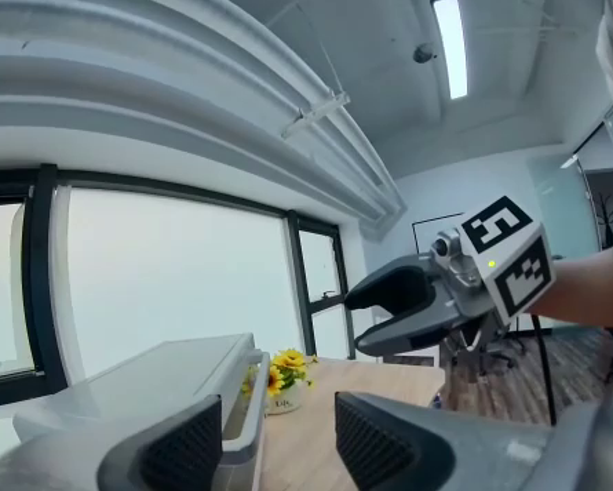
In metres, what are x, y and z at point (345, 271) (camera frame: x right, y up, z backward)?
(0.429, -0.275, -2.299)

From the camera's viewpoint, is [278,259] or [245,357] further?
[278,259]

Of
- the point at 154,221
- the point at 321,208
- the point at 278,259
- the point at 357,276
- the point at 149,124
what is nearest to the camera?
the point at 149,124

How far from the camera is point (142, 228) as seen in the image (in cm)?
84.3

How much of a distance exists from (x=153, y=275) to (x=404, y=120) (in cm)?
325.6

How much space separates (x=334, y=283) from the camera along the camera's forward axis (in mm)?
2183

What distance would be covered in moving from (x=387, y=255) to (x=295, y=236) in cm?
160.3

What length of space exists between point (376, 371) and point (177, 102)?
4.667 ft

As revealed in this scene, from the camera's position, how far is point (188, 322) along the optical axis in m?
0.915

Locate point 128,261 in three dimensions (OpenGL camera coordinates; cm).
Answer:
(-81.2, -4.0, -75.4)

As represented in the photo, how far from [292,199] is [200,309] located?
100.9 centimetres

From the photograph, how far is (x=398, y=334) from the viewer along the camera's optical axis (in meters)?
0.163

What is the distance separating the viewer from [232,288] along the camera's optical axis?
119.3 cm

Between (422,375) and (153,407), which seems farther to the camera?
(422,375)

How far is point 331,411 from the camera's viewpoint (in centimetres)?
47.0

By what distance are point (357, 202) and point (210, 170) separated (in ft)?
5.546

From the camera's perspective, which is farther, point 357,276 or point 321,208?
point 357,276

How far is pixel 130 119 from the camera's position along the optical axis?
2.020 ft

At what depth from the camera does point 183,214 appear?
3.443ft

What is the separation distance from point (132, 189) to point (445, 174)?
312.9 cm

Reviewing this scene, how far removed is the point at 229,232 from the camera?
1281mm

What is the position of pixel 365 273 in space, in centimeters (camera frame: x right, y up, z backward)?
(63.3, -28.8, -219.4)

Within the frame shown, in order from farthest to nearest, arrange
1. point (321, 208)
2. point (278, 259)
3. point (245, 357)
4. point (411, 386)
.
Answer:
point (321, 208)
point (278, 259)
point (411, 386)
point (245, 357)
